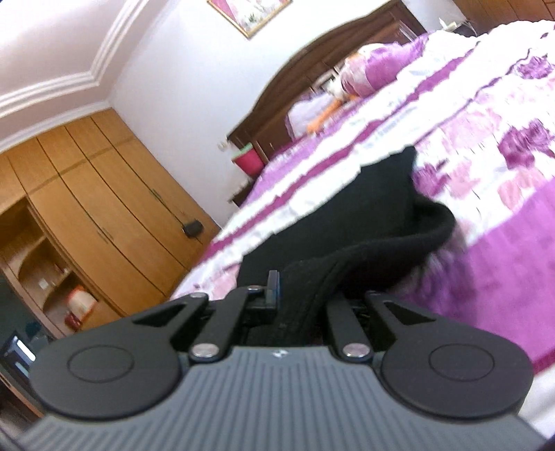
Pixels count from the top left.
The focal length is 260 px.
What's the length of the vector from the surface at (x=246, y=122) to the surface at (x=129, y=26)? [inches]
Just about 64.5 inches.

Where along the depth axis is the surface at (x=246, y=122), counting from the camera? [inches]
About 92.3 inches from the camera.

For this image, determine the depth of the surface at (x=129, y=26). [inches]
Estimated at 66.1 inches.

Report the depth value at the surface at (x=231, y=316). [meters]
The surface at (x=231, y=316) sits about 0.075 meters away.

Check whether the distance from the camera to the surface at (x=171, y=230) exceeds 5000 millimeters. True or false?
False.

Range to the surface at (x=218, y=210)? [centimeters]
301.7 centimeters.

